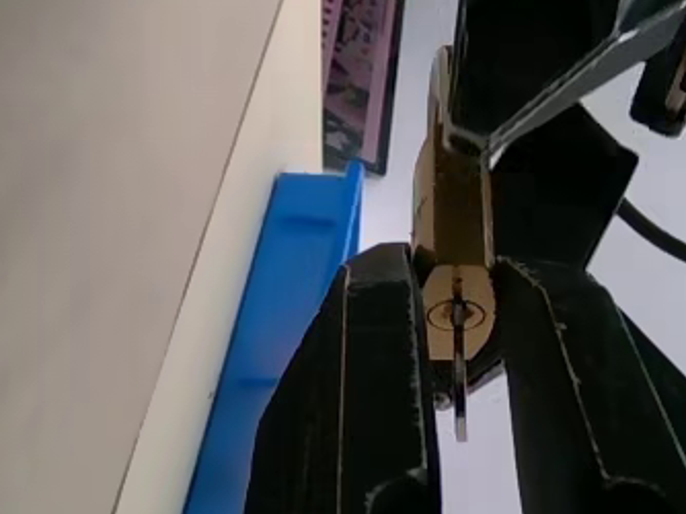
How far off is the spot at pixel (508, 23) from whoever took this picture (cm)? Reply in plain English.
The spot at pixel (508, 23) is at a depth of 9.6 cm.
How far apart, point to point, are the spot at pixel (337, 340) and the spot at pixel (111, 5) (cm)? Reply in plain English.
The spot at pixel (111, 5) lies at a distance from the spot at pixel (337, 340) of about 20.4 cm.
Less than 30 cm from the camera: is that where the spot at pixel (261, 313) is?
Nope
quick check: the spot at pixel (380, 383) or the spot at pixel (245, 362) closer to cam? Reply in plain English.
In the comparison between the spot at pixel (380, 383) and the spot at pixel (245, 362), the closer to the camera is the spot at pixel (380, 383).
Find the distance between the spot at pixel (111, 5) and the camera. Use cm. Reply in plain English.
The spot at pixel (111, 5) lies at roughly 24.9 cm from the camera.
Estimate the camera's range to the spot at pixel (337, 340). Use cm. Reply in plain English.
By my estimate, the spot at pixel (337, 340) is 7.6 cm from the camera.
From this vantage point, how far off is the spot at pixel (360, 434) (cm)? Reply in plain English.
Along the camera's viewing axis, the spot at pixel (360, 434) is 6.5 cm out.
